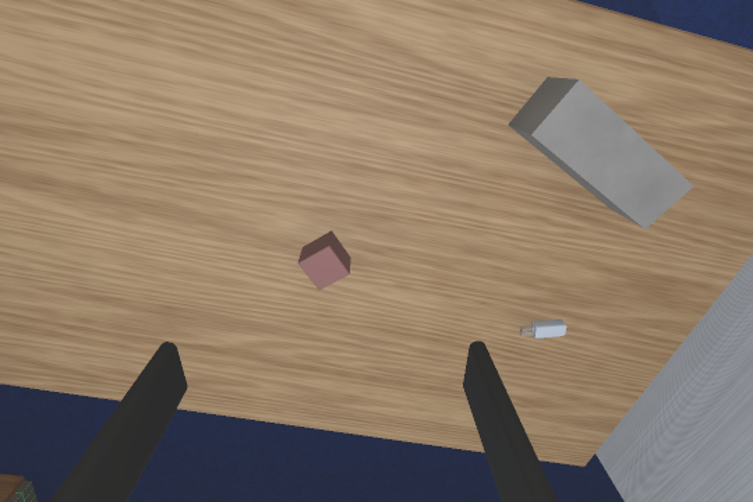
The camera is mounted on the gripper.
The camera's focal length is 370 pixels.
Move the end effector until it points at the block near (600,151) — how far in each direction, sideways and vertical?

Roughly 21.1 cm right and 2.0 cm up.

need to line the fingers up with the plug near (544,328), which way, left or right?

right

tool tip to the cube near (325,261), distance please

About 25.8 cm from the cube near (325,261).

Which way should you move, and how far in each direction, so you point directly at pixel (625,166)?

Shift it 23.6 cm right and 0.8 cm up.

